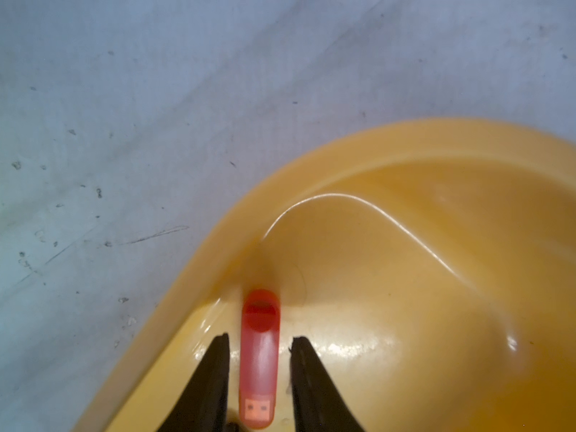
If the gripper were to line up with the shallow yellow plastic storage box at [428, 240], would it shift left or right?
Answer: Going by the photo, right.
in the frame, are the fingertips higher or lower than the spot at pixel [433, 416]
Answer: The fingertips are higher in the frame.
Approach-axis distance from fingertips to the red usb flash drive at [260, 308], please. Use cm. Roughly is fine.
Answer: 1 centimeter.
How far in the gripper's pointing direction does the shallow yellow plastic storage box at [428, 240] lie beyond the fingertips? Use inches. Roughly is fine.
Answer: Roughly 1 inch ahead of the tips.
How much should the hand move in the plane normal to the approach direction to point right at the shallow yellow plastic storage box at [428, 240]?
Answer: Go 0.070 m right and 0.031 m up.
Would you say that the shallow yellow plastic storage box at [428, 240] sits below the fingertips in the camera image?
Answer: No.
